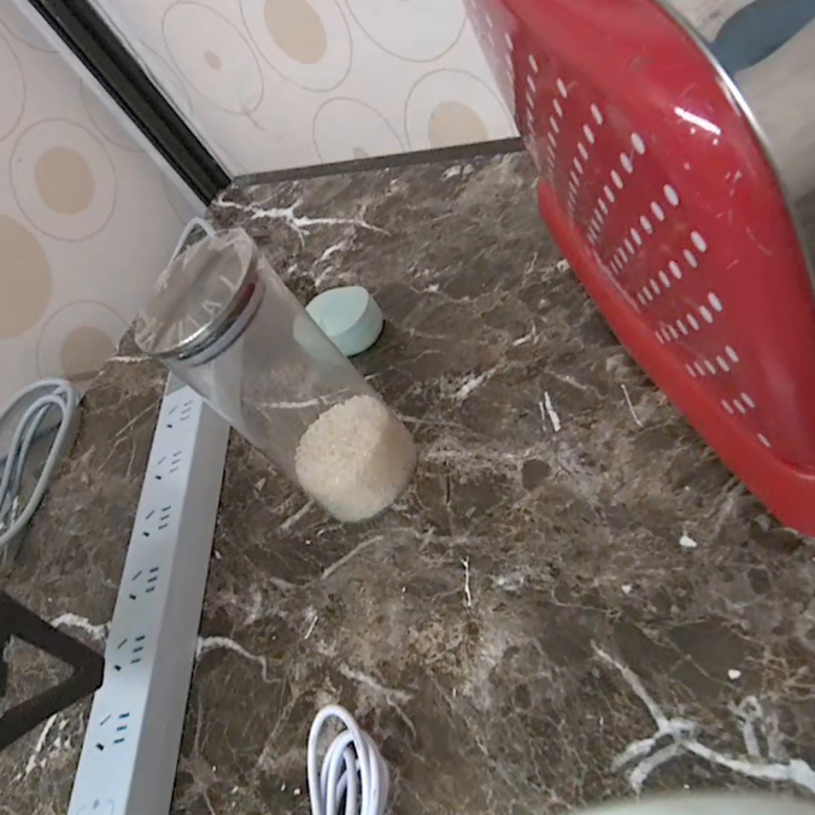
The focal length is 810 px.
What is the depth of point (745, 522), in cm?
33.4
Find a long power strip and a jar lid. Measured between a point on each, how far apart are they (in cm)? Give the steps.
Long power strip: at (121, 803), depth ≈ 40.3 cm
Jar lid: at (200, 295), depth ≈ 36.1 cm
Offset in the image plane ≈ 23.3 cm
Depth offset = 40.3 − 36.1 = 4.2 cm
Total distance = √(offset in the image plane² + depth offset²) = √(23.3² + 4.2²) = 23.7 cm
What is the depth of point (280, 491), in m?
0.512
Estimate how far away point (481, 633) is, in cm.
37.6
